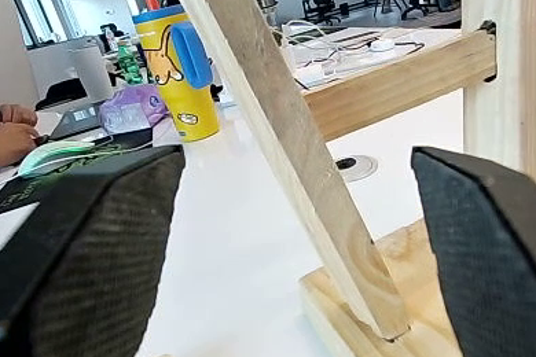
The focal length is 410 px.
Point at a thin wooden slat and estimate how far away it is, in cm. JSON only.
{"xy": [352, 103], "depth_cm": 18.5}
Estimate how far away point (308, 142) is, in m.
0.16
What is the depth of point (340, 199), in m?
0.17
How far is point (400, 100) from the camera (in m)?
0.20
